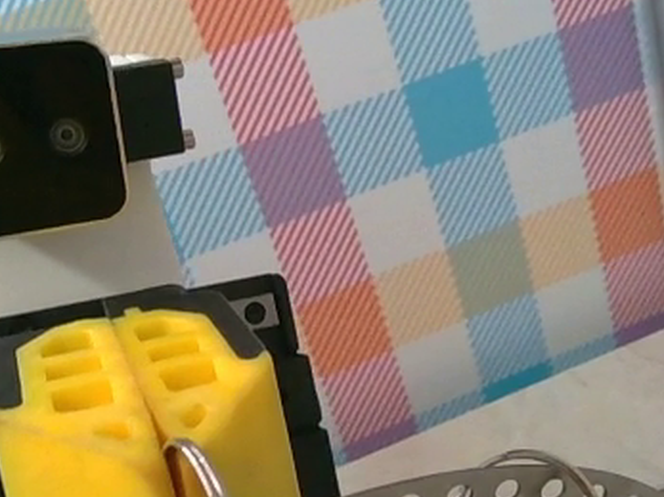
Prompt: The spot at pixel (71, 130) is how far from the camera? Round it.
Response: Estimated at 17 centimeters.

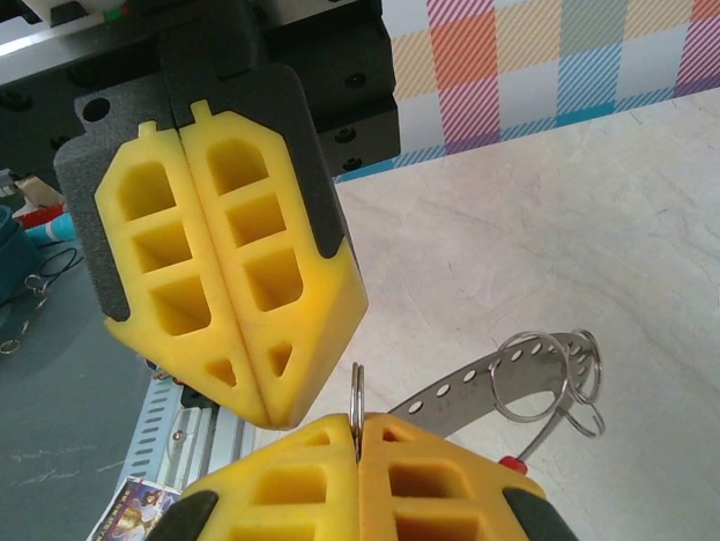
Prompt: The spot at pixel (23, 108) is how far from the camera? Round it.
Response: Estimated at 10 centimeters.

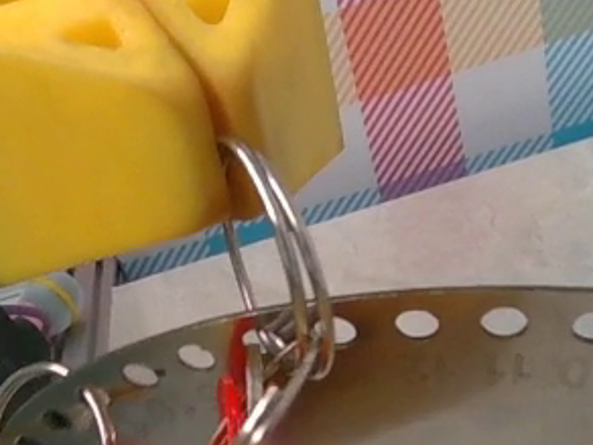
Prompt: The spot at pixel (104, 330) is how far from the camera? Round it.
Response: Estimated at 65 centimeters.

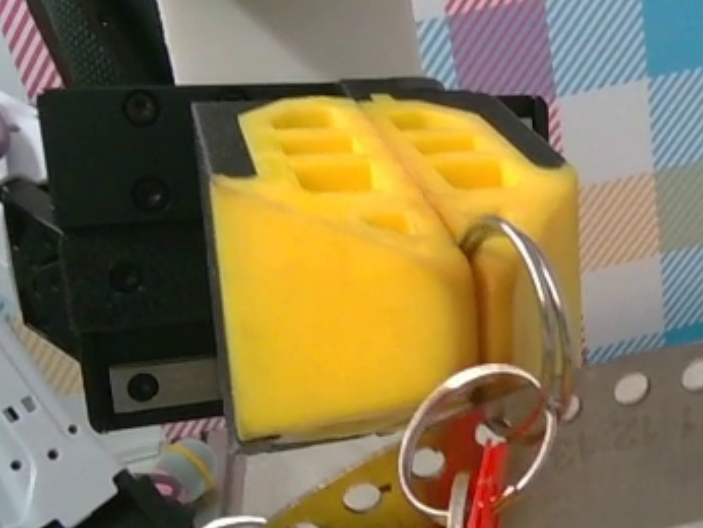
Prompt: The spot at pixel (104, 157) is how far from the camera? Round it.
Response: Estimated at 15 centimeters.

